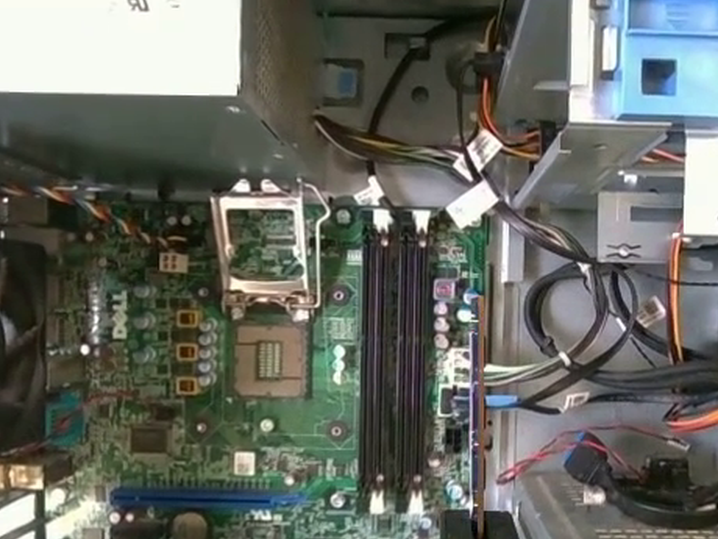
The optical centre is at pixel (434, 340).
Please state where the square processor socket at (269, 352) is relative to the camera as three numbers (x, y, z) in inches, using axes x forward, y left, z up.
13.4, 3.6, -0.3

